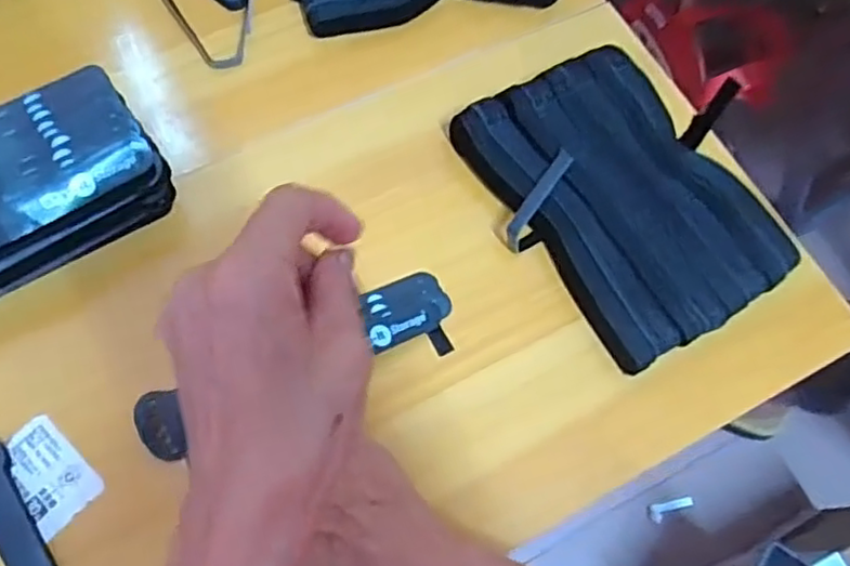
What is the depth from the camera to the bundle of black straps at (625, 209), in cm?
45.4
